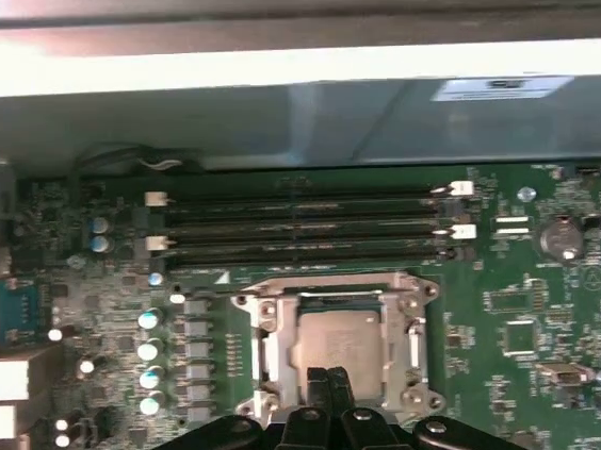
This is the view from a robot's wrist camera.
What is the distance between the camera and point (4,317)?
(A) 0.198 m
(B) 0.325 m
Answer: A
Find the distance between point (564,405) and point (4,317).
(A) 0.276 m
(B) 0.141 m
(C) 0.542 m
Answer: A
how far away is point (564,405) from the camera in this shot
(A) 0.209 m
(B) 0.129 m
Answer: A
How far apart, point to point, are point (72,223) and point (190,5)?
(A) 0.180 m
(B) 0.091 m
Answer: A
distance point (97,404) and point (228,81)
(A) 0.344 m
(B) 0.203 m
(C) 0.119 m
Answer: B
How far does point (97,404) lie from the point of view of this shot?
(A) 2.100 m
(B) 0.449 m
(C) 0.971 m
(D) 0.207 m
Answer: D
